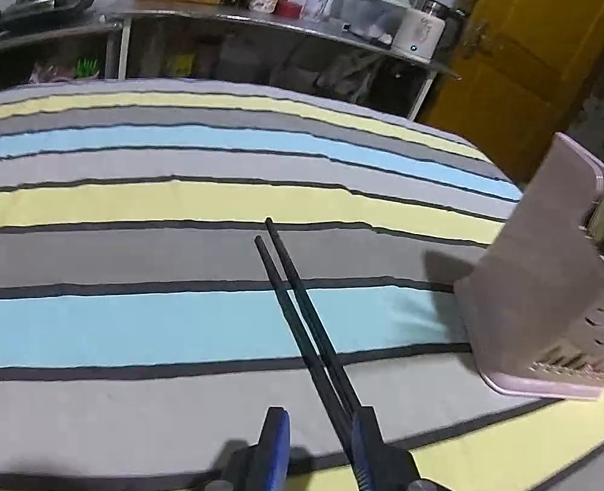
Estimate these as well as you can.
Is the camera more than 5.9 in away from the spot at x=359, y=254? yes
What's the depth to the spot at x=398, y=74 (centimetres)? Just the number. 148.4
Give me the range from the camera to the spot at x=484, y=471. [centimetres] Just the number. 15.2
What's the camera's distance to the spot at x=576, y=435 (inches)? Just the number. 7.2
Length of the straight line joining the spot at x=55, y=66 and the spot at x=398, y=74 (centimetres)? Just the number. 131.6
